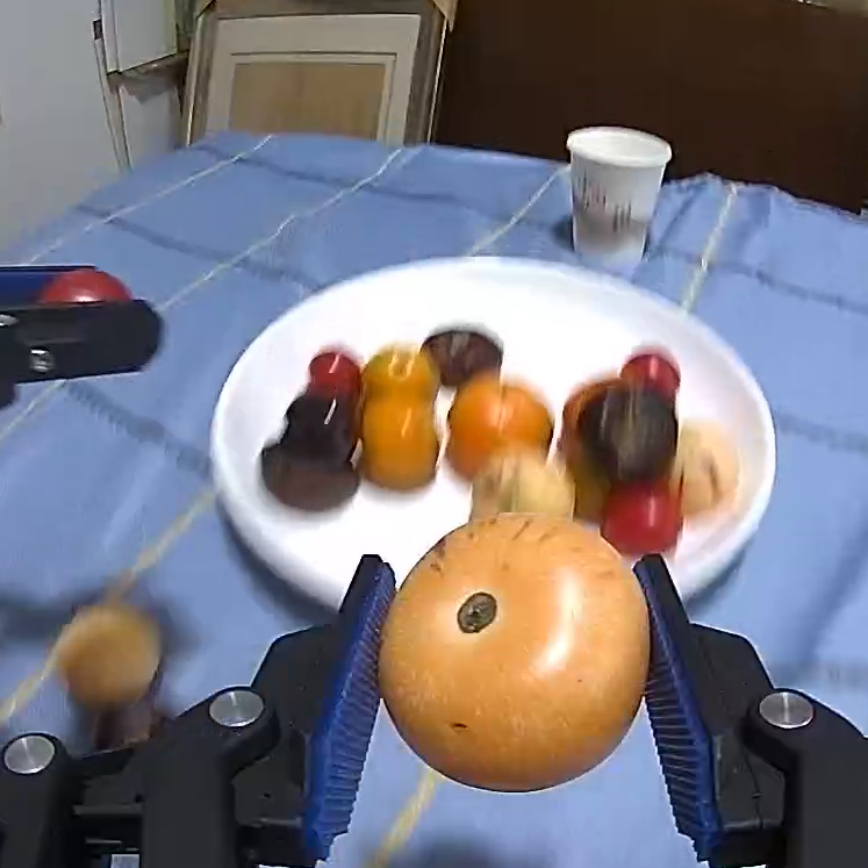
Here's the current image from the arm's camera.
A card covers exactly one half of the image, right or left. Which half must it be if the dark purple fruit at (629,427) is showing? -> left
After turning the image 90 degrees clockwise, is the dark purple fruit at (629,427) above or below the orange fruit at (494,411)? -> below
